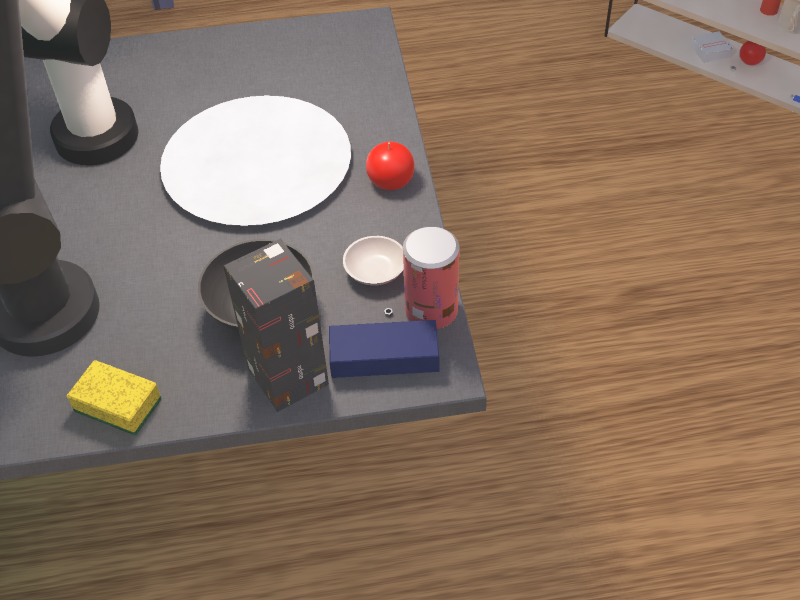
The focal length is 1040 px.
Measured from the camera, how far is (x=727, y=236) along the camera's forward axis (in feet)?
7.38

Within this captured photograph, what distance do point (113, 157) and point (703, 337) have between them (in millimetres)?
1209

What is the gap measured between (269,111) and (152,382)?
1.685 feet

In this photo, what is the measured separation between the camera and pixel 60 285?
1.26m

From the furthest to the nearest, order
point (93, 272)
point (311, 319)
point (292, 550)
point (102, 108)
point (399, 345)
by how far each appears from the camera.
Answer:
1. point (292, 550)
2. point (102, 108)
3. point (93, 272)
4. point (399, 345)
5. point (311, 319)

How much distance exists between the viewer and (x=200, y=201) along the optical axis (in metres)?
1.42

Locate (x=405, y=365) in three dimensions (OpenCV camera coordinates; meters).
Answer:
(0.006, 0.077, 1.224)

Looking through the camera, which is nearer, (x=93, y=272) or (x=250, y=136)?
(x=93, y=272)

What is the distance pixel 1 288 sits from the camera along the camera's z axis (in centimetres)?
121.9

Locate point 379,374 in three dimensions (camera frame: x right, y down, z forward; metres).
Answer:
(-0.024, 0.089, 1.235)

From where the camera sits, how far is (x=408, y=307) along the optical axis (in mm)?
1266

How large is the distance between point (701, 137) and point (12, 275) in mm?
1762

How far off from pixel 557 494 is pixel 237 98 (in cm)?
88.9

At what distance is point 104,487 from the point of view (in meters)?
1.90

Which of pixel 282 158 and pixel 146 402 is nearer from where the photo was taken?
pixel 146 402

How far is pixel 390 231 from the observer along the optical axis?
4.556ft

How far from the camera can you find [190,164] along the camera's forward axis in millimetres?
1472
